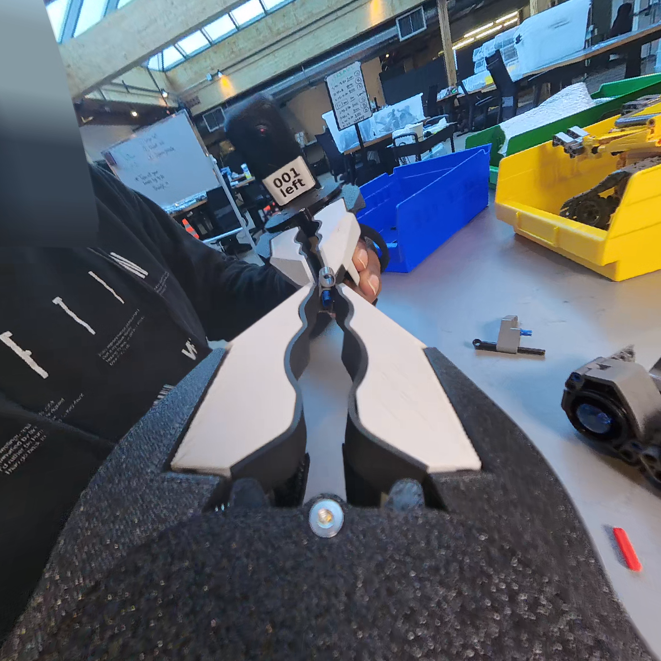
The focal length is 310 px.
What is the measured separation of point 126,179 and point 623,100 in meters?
3.378

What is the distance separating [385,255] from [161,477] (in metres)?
0.210

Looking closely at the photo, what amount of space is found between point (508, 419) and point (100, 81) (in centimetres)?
635.2

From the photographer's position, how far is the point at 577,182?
1.352 ft

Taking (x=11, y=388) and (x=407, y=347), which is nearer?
(x=407, y=347)

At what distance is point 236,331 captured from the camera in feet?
1.503

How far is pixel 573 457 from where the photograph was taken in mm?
188

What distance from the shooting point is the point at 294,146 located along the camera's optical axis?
9.63 inches

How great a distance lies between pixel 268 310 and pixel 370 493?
0.270 meters

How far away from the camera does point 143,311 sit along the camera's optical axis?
28.1cm

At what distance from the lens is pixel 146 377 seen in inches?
10.09

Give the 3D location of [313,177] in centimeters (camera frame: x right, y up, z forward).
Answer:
(-1.6, 13.7, 27.1)

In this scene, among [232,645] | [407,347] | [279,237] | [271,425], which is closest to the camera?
[232,645]

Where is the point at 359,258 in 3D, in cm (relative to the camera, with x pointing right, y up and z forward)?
(1.9, 5.0, 20.8)

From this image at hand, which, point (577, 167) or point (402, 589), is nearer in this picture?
point (402, 589)

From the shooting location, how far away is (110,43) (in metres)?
3.950

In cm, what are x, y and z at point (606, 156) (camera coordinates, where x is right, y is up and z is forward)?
(35.8, 22.8, 39.5)

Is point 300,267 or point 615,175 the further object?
point 615,175

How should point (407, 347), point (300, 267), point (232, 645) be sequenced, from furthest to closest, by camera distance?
1. point (300, 267)
2. point (407, 347)
3. point (232, 645)

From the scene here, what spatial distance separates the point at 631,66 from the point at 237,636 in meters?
3.789

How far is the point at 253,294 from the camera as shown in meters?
0.421

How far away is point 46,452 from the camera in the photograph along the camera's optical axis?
17.8 centimetres

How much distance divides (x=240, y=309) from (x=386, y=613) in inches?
16.50
